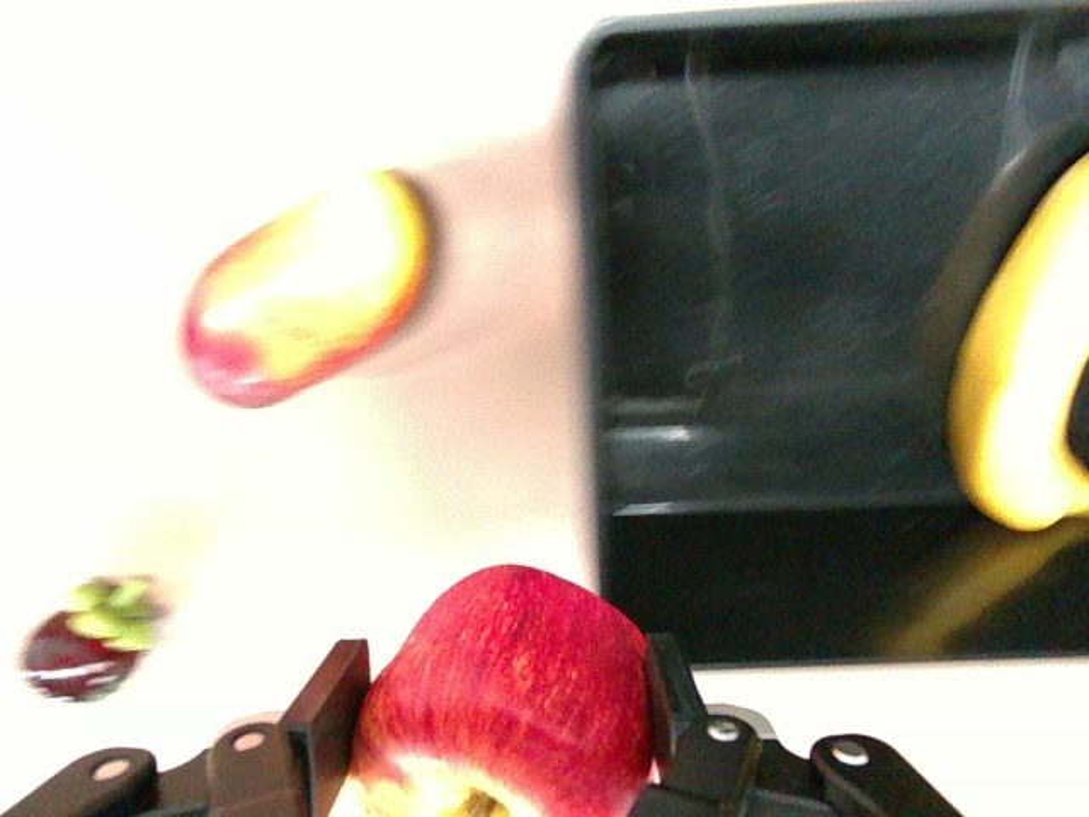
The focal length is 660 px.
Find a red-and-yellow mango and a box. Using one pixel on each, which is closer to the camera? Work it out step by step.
Red-and-yellow mango: pixel (303, 288), depth ~ 24.4 cm
Box: pixel (681, 460), depth ~ 34.4 cm
Compare the depths: 24.4 < 34.4
Answer: red-and-yellow mango
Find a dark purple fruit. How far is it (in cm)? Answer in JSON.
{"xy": [77, 639], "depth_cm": 35.8}
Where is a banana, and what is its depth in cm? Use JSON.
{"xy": [1013, 409], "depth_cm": 29.7}
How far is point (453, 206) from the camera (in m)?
0.280
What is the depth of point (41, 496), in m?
0.364
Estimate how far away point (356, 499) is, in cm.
36.2
